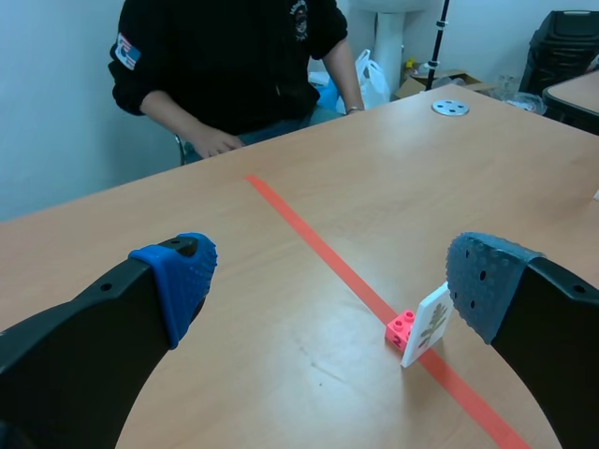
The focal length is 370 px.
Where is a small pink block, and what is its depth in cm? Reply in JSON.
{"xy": [400, 328], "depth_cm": 35.2}
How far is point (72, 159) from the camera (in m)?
0.903
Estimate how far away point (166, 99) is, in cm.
86.8
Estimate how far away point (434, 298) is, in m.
0.291
